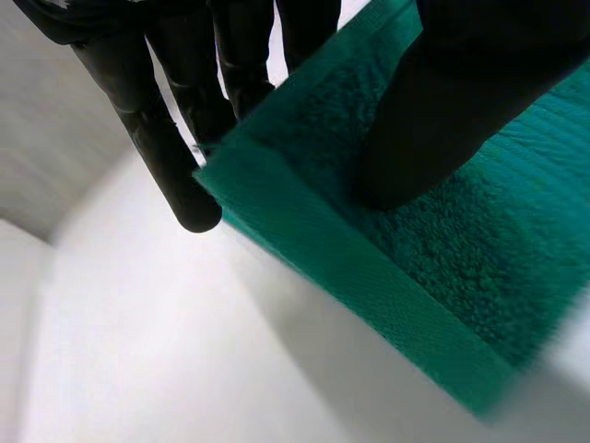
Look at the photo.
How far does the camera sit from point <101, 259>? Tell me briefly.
Close to 450 millimeters.
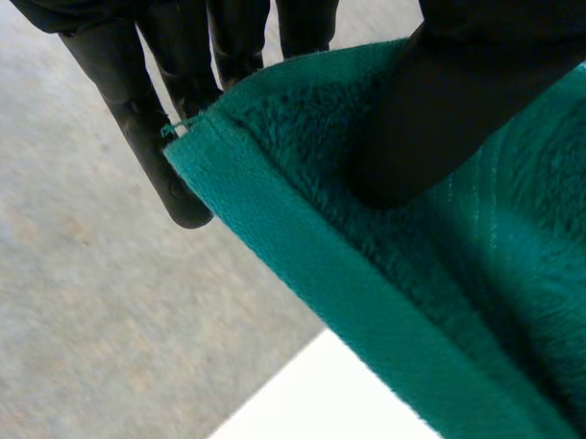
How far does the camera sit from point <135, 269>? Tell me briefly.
Close to 617 millimeters.
